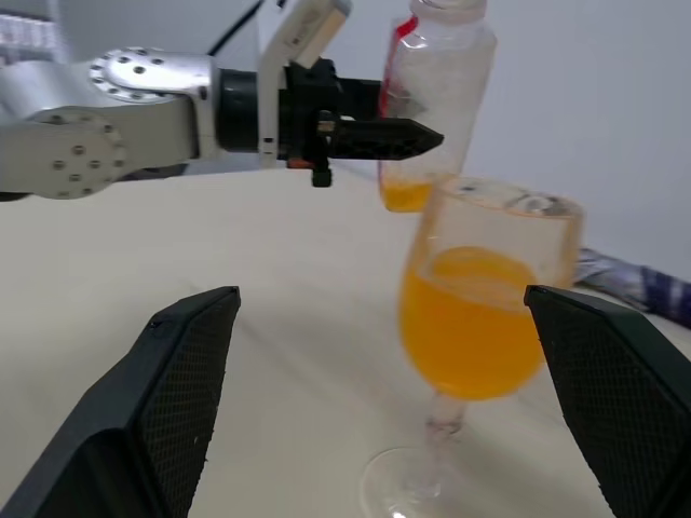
The distance from the camera to pixel (669, 315) is 476 millimeters.
The camera depth at pixel (163, 494) is 63 millimeters.
Seen from the camera, pixel (638, 406) lies at a depth of 65 millimeters.
Checking pixel (620, 334) against pixel (266, 70), the farther from the camera turns out to be pixel (266, 70).
Comparing how far pixel (258, 340) and pixel (42, 132) are from the camera, the farther is pixel (258, 340).
